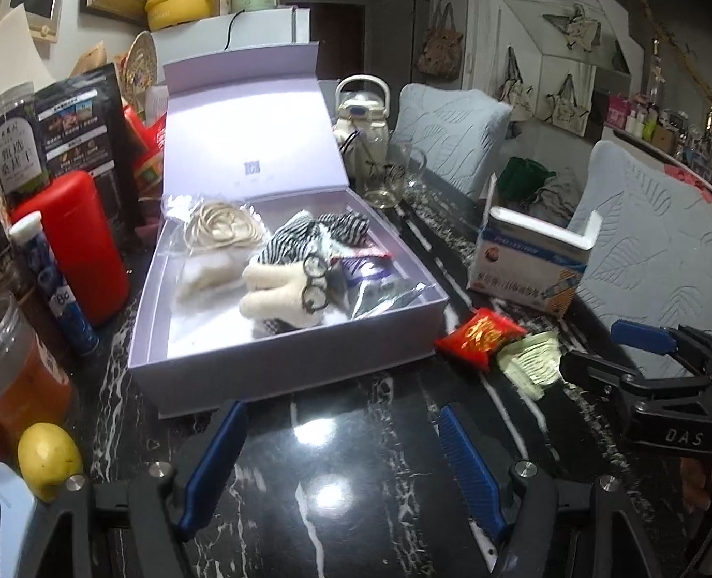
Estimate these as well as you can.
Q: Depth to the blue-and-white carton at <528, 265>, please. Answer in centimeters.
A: 28.2 cm
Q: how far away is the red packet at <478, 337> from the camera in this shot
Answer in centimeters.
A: 23.0 cm
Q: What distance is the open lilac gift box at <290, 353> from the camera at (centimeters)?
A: 19.2 cm
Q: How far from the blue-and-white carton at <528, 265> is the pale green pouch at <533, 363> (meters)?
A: 0.101 m
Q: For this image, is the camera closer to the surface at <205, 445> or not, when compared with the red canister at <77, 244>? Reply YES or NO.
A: YES
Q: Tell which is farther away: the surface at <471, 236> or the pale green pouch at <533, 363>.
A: the surface at <471, 236>
